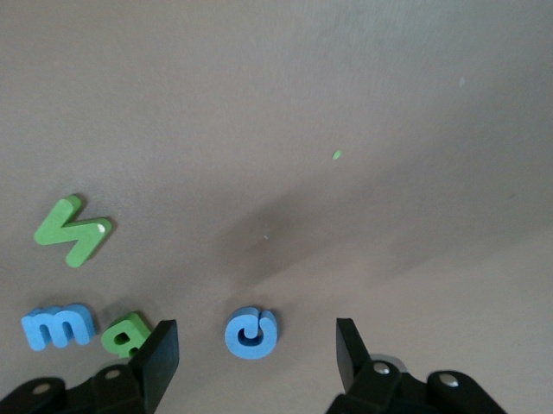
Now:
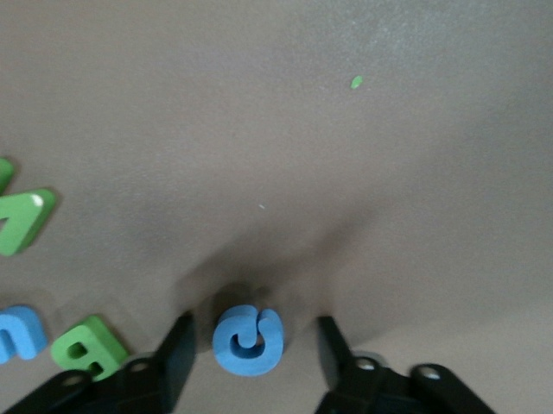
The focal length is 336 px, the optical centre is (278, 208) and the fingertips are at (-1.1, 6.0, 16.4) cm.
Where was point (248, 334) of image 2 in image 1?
[251, 328]
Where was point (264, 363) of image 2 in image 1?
[262, 350]
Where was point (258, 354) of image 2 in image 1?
[258, 343]
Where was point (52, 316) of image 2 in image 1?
[101, 312]
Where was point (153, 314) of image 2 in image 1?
[179, 312]
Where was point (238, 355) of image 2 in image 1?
[243, 344]
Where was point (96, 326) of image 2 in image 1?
[136, 321]
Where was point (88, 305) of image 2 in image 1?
[130, 305]
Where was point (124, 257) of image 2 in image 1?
[160, 270]
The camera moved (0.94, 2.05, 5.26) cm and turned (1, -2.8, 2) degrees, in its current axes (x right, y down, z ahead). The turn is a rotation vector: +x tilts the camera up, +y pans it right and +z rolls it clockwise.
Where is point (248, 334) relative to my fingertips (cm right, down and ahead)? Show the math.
In image 1: (251, 328)
Lens distortion: small
Corrected for the turn = (251, 328) rotated by (-1, 2.8, -2) degrees = (272, 335)
Disparity in x = 272 - 248 = 24 px
Pixels from centre = 272 - 278 = -6 px
Depth = (focal length · move right - pixels from centre · move ahead) / disparity = (336 · 0.94 - (-6) · 5.26) / 24 = (315.84 - (-31.56)) / 24 = 347.4 / 24 = 14.5 cm
Right of the camera = (x - centre x) · depth / focal length = (248 - 278) · 14.5 / 336 = -1.3 cm
Down from the camera = (y - centre y) · depth / focal length = (334 - 208) · 14.5 / 336 = 5.4 cm
Offset = (right, down, depth) - fingertips = (-1.3, 5.4, 14.5) - (-1.1, 6.0, 16.4) = (-0.2, -0.6, -1.9) cm
Would the fingertips close on that exact spot? yes
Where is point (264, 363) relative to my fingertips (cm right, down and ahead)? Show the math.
In image 1: (262, 350)
Lens distortion: small
Corrected for the turn = (262, 350) rotated by (-1, 2.8, -2) degrees = (283, 357)
Disparity in x = 283 - 264 = 19 px
Pixels from centre = 283 - 278 = 5 px
Depth = (focal length · move right - pixels from centre · move ahead) / disparity = (336 · 0.94 - 5 · 5.26) / 19 = (315.84 - 26.3) / 19 = 289.54 / 19 = 15.2 cm
Right of the camera = (x - centre x) · depth / focal length = (264 - 278) · 15.2 / 336 = -0.6 cm
Down from the camera = (y - centre y) · depth / focal length = (363 - 208) · 15.2 / 336 = 7.0 cm
Offset = (right, down, depth) - fingertips = (-0.6, 7.0, 15.2) - (-1.1, 6.0, 16.4) = (0.5, 1.0, -1.2) cm
Would the fingertips close on that exact spot? maybe
